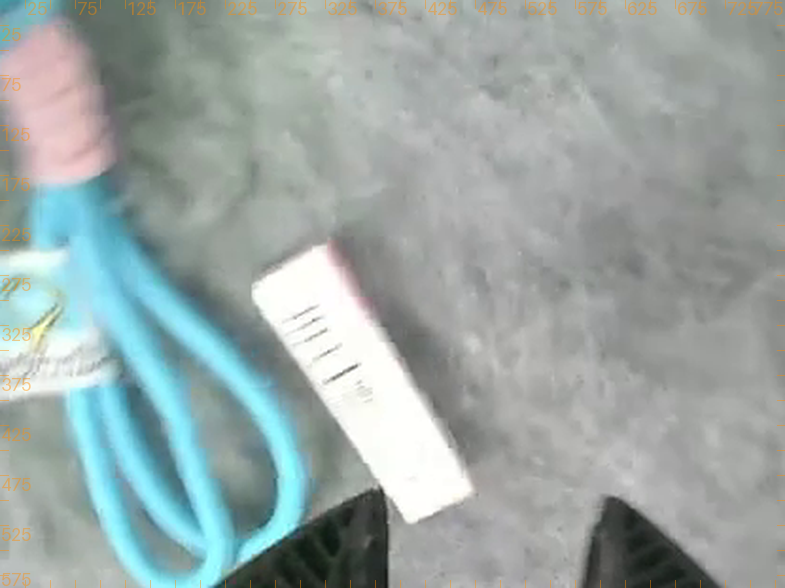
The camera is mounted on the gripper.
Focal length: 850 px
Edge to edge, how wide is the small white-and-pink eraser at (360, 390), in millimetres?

19 mm

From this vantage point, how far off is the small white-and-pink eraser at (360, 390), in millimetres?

181 mm

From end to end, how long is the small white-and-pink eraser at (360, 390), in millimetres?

64 mm

